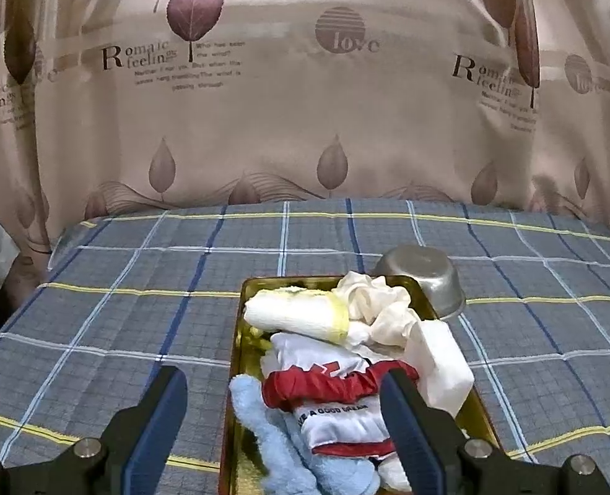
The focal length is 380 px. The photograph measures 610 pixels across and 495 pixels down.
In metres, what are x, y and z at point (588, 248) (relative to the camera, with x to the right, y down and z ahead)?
(0.546, -0.007, 0.585)

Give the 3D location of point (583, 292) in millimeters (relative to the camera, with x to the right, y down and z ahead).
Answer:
(415, 59, 453)

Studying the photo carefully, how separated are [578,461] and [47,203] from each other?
27.33 inches

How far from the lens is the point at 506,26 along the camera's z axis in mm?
503

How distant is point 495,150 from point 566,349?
39.5cm

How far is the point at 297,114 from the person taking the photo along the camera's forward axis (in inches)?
23.33

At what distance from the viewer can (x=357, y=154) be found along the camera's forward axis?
627mm

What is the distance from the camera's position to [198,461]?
0.236 metres

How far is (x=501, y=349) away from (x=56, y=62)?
0.716m

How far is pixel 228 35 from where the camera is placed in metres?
0.525

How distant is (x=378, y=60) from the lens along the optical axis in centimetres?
55.2

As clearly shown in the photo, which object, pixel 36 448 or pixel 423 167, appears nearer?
pixel 36 448

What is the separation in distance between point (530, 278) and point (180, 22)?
660mm

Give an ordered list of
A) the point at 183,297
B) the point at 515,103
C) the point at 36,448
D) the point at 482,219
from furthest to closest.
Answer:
the point at 482,219
the point at 515,103
the point at 183,297
the point at 36,448

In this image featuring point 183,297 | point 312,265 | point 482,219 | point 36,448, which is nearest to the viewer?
point 36,448

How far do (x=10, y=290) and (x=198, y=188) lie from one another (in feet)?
1.872

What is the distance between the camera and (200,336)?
36.4cm

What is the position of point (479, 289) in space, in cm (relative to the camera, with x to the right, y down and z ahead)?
(22.6, 5.2, 45.4)

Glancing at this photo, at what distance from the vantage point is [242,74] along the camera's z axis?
55.7 cm

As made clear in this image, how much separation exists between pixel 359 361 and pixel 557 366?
241 mm

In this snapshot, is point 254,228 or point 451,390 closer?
point 451,390

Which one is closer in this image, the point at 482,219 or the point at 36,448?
the point at 36,448

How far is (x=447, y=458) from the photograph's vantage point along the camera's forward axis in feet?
0.235
